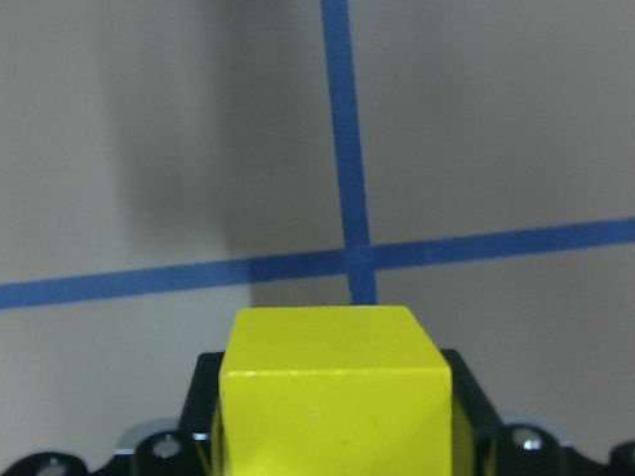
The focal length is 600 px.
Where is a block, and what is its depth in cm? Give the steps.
Location: (333, 391)
Edges: (221, 390), (451, 390)
Size in the image = 451 - 221 = 230 px
Actual size ≈ 5.0 cm
Distance from the camera = focal length · actual size / size in the image = 600 · 5.0 / 230 = 13.0 cm
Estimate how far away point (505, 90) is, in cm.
22.3
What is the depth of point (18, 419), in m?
0.232
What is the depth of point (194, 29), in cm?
22.3
